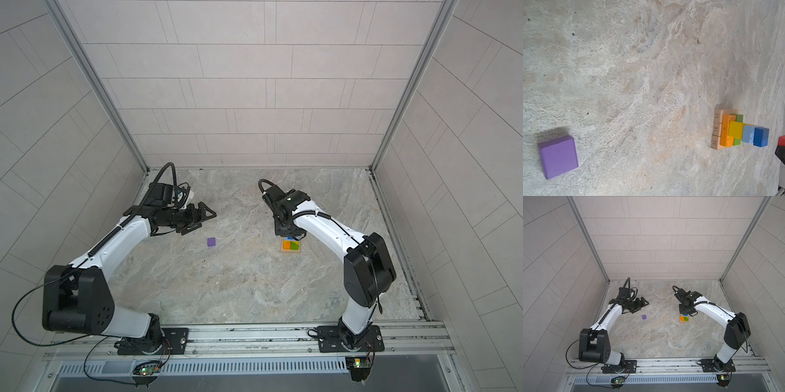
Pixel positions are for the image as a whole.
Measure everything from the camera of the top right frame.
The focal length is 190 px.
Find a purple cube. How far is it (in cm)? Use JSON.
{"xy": [558, 156], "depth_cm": 18.3}
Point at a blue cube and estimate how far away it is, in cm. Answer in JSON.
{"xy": [760, 136], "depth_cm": 34.0}
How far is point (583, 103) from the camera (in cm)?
21.0
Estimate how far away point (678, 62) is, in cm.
30.5
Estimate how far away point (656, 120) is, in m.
0.28
